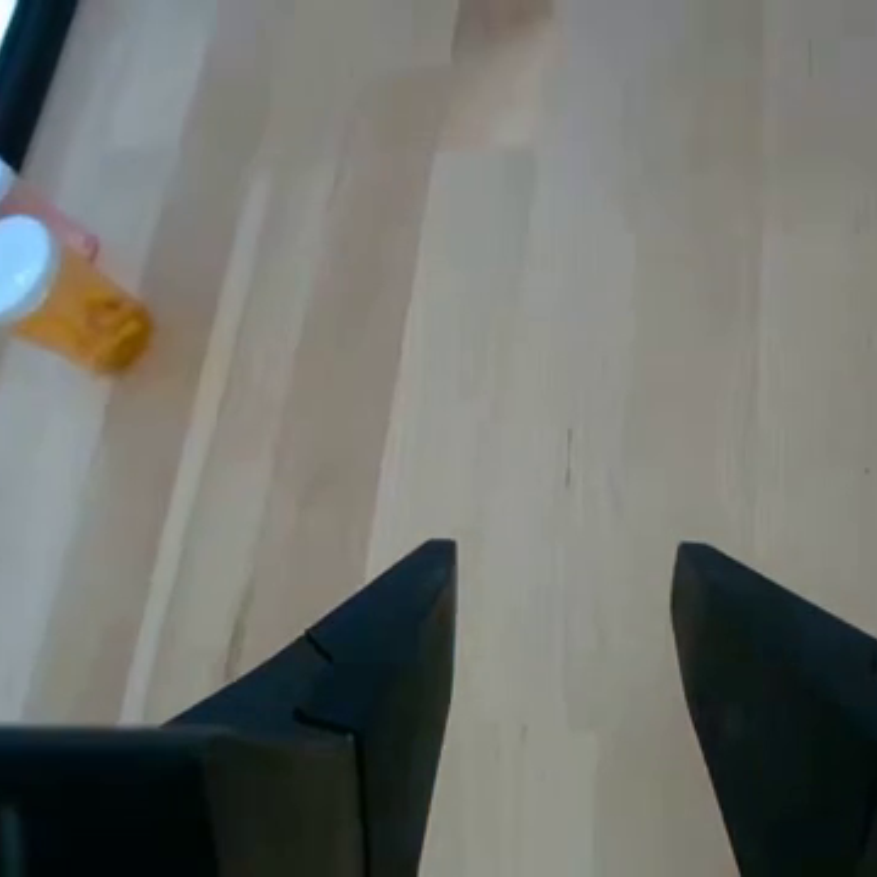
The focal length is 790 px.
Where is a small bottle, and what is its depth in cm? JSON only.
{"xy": [32, 288], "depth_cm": 30.2}
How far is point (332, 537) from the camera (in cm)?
30.8
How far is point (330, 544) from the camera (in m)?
0.308
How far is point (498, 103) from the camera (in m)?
0.354
